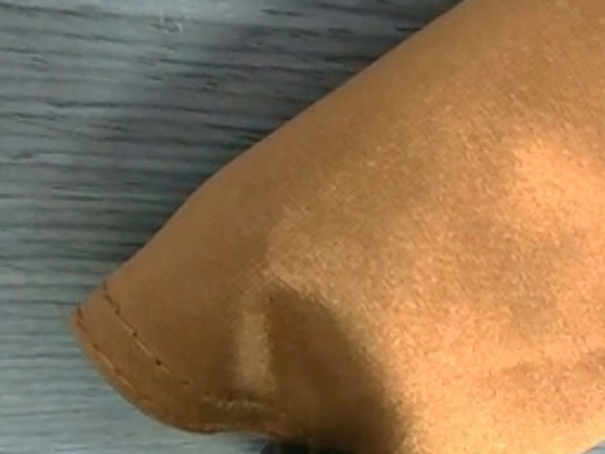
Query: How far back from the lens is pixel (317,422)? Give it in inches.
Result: 5.1
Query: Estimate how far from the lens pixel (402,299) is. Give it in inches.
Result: 4.6
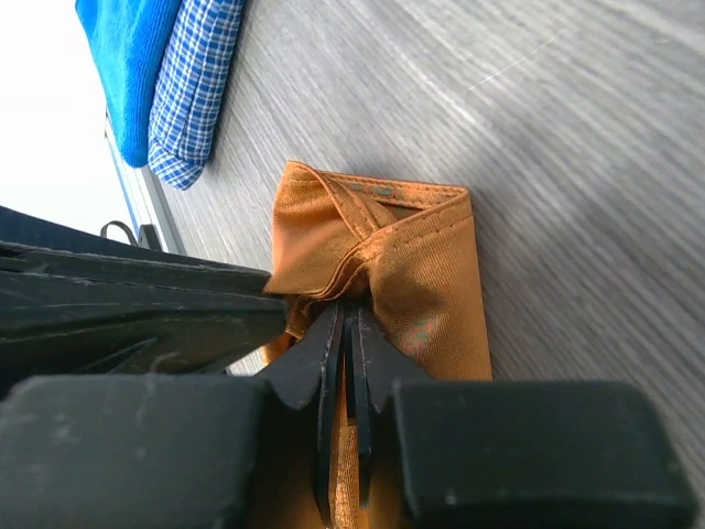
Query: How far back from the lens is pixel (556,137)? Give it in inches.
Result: 3.8
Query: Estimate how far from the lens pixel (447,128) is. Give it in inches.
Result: 4.7
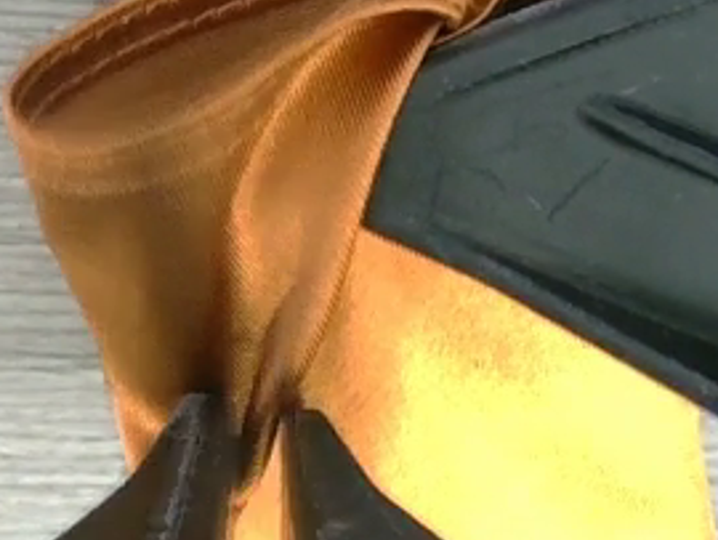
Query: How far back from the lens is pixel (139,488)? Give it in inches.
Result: 4.2
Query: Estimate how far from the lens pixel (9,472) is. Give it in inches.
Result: 6.4
